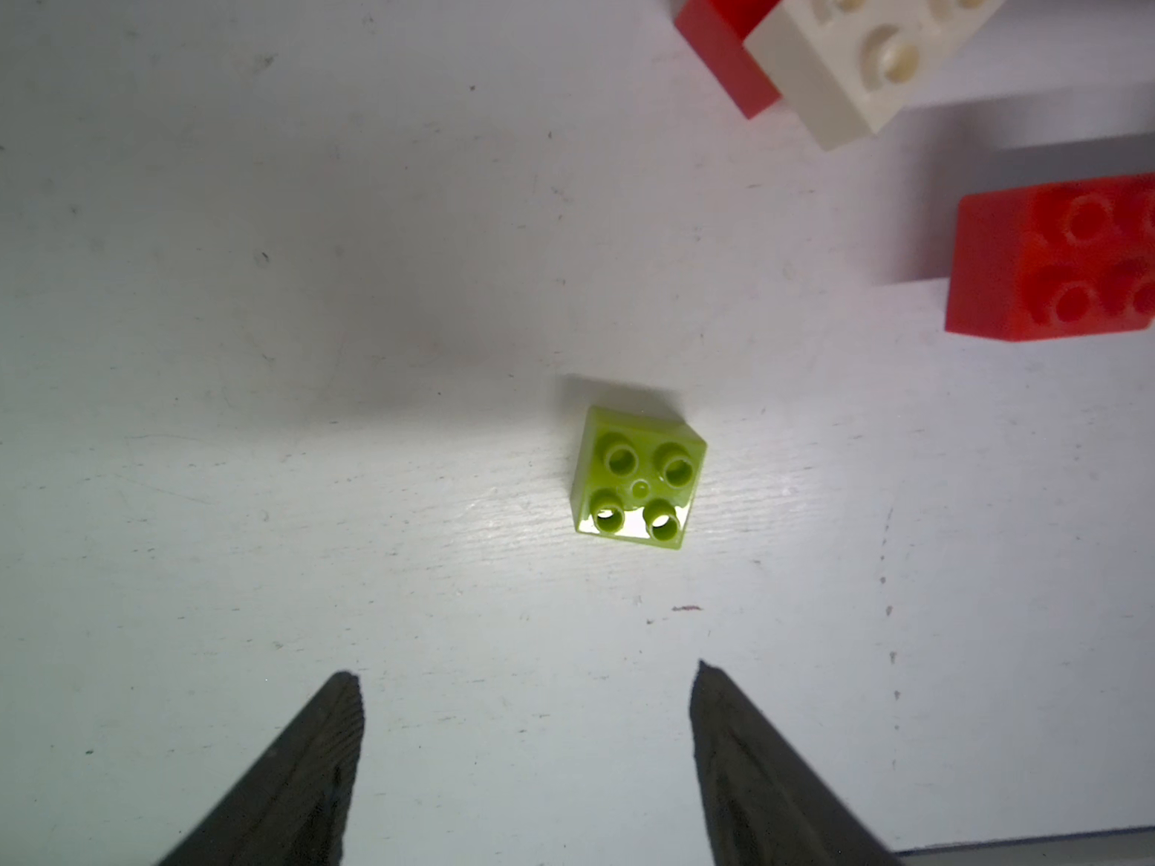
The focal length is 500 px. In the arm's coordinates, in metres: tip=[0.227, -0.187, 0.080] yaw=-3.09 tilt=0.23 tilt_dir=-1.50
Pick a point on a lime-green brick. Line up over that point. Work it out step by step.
Lime-green brick: pixel (639, 462)
Where the gripper would land: (531, 520)
Error right in the image ≈ 0.029 m
Error up in the image ≈ 0.027 m
Image right, in the arm's axes = (cos(yaw), sin(yaw)) = (cos(-3.09), sin(-3.09)) = (-0.999, -0.052)
Image up, in the arm's axes = (-sin(yaw), cos(yaw)) = (0.052, -0.999)
Move = error right × image right + error up × image up = 0.029 × (-0.999, -0.052) + 0.027 × (0.052, -0.999) = (-0.028, -0.028) m
Target = tip + move = (0.227, -0.187) + (-0.028, -0.028) = (0.199, -0.215) m
Distance to move = √((-0.028)² + (-0.028)²) = 0.040 m
Lined up before moving (within 0.02 m)? 0.040 ≥ 0.02, so no
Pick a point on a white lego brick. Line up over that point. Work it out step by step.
White lego brick: pixel (852, 41)
Where the gripper would land: (531, 520)
Error right in the image ≈ 0.064 m
Error up in the image ≈ 0.115 m
Image right, in the arm's axes = (cos(yaw), sin(yaw)) = (cos(-3.09), sin(-3.09)) = (-0.999, -0.052)
Image up, in the arm's axes = (-sin(yaw), cos(yaw)) = (0.052, -0.999)
Move = error right × image right + error up × image up = 0.064 × (-0.999, -0.052) + 0.115 × (0.052, -0.999) = (-0.058, -0.118) m
Target = tip + move = (0.227, -0.187) + (-0.058, -0.118) = (0.169, -0.305) m
Distance to move = √((-0.058)² + (-0.118)²) = 0.131 m
Lined up before moving (within 0.02 m)? 0.131 ≥ 0.02, so no
